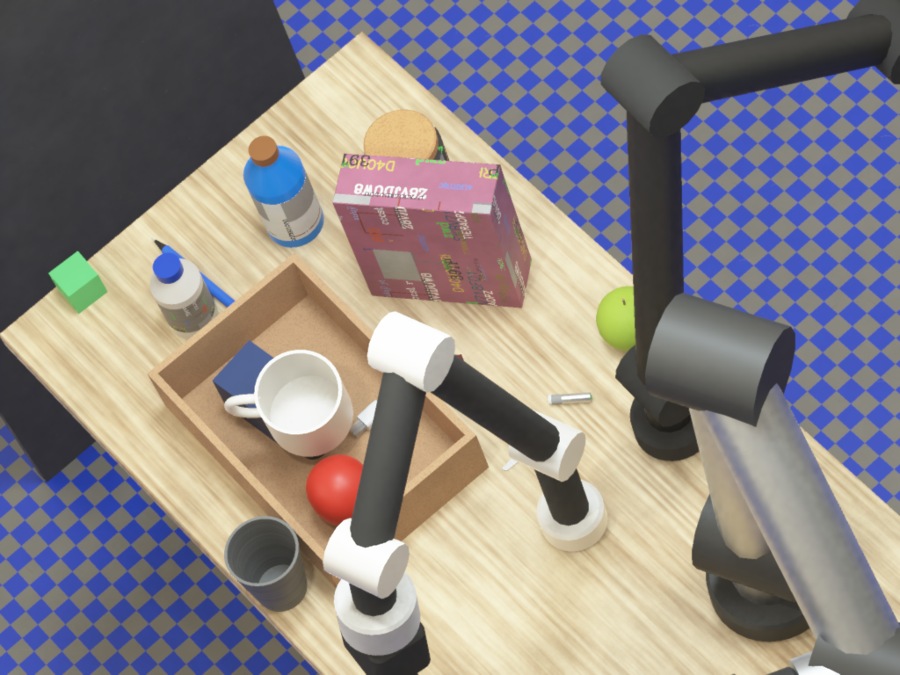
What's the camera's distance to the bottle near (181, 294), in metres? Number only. 3.58
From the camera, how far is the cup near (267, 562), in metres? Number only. 3.49
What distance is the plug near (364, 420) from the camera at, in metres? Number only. 3.54
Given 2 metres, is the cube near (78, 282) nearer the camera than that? No
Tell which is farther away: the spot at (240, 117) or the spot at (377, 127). spot at (240, 117)
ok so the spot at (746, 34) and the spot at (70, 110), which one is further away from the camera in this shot spot at (746, 34)
